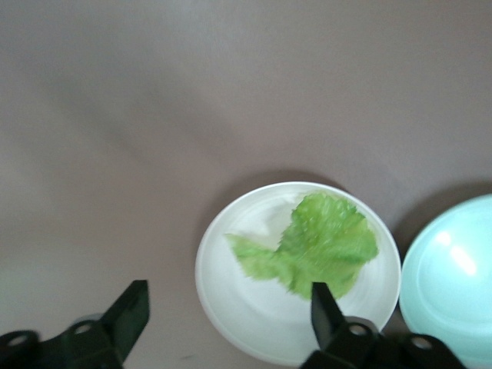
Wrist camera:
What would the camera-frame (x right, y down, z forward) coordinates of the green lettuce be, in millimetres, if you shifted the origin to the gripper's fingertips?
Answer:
(95, -1, 158)
